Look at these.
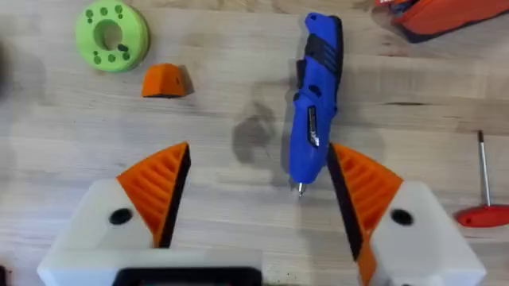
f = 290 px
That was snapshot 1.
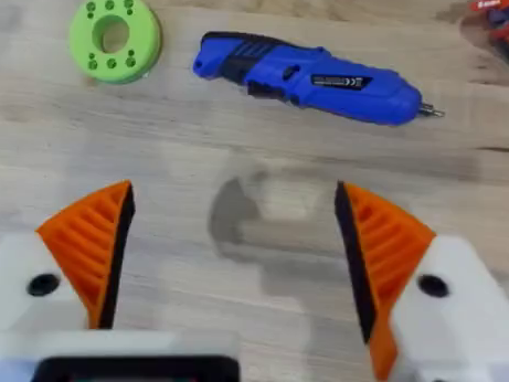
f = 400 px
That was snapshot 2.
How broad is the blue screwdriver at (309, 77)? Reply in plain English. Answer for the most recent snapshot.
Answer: A grasp on the blue screwdriver at (309, 77) requires a jaw opening of about 2.0 in.
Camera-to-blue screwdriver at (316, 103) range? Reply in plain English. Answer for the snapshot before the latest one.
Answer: The blue screwdriver at (316, 103) is at a depth of 13.3 in.
